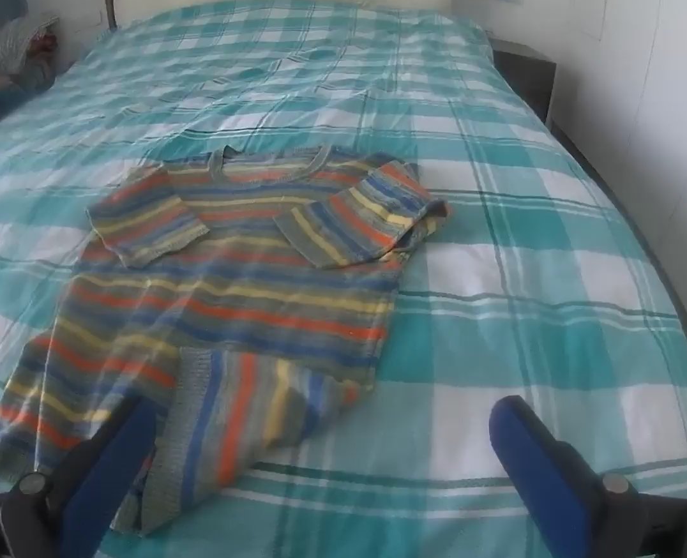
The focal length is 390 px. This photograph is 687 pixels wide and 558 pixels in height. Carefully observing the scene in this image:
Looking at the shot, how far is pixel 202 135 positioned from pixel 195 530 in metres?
0.59

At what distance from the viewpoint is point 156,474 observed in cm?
21.3

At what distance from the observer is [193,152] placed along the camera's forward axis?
0.56 metres

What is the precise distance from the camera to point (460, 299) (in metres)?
0.34

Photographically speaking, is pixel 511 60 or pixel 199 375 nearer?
pixel 199 375

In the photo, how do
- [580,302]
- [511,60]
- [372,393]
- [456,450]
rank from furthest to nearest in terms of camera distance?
[511,60], [580,302], [372,393], [456,450]

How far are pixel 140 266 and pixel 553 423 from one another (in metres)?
0.41

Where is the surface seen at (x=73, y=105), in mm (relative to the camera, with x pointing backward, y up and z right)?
(-892, 534, -808)

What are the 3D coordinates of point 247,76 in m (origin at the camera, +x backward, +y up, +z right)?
(-0.933, 0.547, -0.252)

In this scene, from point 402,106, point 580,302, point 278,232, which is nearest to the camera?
point 580,302

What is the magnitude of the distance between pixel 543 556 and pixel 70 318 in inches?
17.04

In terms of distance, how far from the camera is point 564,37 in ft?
4.79

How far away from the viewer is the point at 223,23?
128.2cm

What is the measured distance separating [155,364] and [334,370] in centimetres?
13.8

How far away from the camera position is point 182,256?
1.249 feet

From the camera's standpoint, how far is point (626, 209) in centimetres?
122.5

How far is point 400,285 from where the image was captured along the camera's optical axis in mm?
358

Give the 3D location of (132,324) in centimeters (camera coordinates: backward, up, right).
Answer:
(-30.6, -4.0, -18.4)

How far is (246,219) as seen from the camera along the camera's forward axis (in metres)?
0.43

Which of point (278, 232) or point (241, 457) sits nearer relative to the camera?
point (241, 457)

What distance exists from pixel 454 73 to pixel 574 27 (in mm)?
1158

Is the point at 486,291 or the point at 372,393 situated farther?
the point at 486,291
